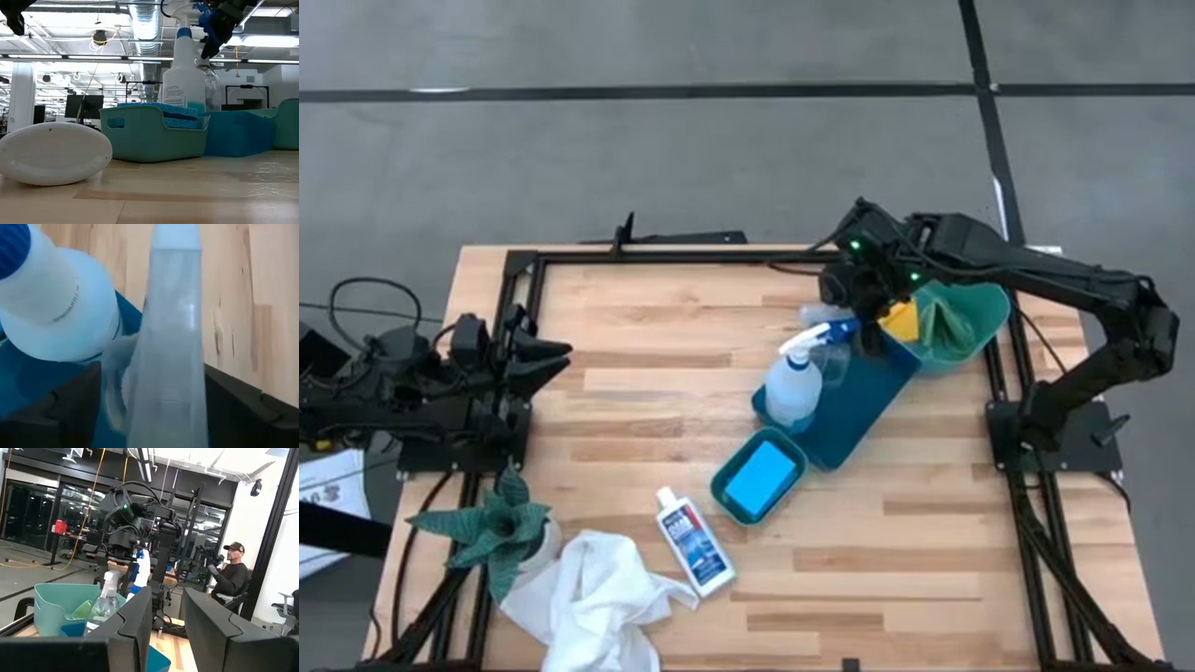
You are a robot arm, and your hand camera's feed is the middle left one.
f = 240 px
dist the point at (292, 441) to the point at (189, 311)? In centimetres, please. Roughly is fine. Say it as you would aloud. Five centimetres.
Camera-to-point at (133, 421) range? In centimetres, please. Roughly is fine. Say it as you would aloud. Seven centimetres.
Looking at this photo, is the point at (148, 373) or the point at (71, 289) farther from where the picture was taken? The point at (71, 289).
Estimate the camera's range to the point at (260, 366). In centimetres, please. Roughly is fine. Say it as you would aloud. Thirty-three centimetres.
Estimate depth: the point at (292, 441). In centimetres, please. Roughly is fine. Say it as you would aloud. Five centimetres.
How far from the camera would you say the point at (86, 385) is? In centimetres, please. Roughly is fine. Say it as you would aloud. Eight centimetres.
